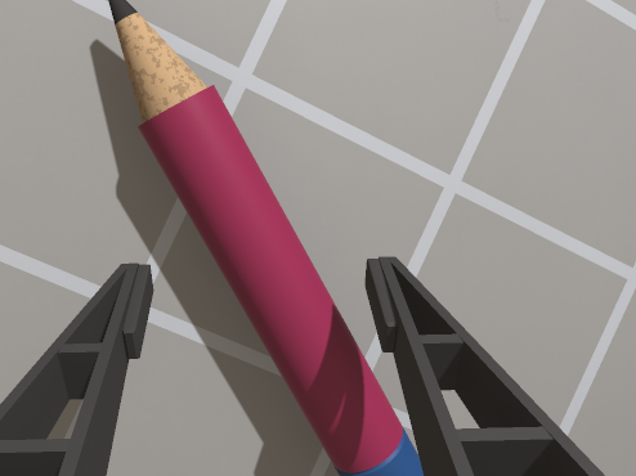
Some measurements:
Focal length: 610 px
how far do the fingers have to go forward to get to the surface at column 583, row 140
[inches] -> About 1.5 in
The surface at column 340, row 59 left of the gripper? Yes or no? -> No
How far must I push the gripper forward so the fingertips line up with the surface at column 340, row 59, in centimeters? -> About 3.8 cm
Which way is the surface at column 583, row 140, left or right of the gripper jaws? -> Right
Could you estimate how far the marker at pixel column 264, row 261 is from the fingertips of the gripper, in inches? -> About 0.1 in
